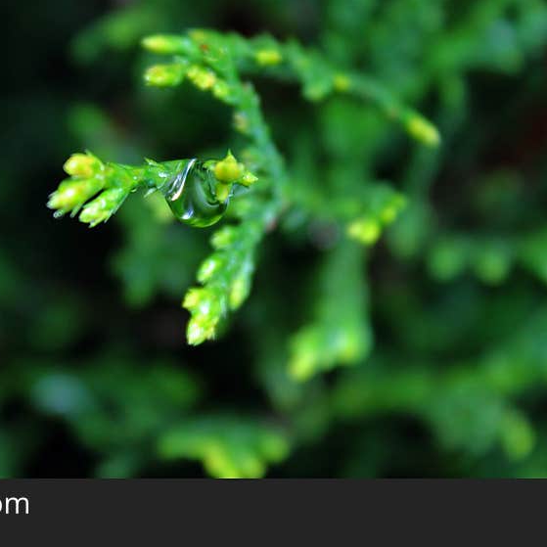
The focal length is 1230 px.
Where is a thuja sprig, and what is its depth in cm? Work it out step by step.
Location: (266, 159)
Edge pixels: (210, 35), (237, 308)
Span in pixels = sqrt((237 - 210)**2 + (308 - 35)**2) = 274 px
Actual span ~ 2.0 cm
Distance from the camera = focal length * actual span / span in pixels = 1230 * 2.0 / 274 = 9.0 cm
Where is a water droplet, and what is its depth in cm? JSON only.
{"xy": [194, 195], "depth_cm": 8.2}
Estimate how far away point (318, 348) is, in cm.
10.5
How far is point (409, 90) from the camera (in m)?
0.112
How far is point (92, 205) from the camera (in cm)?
7.8
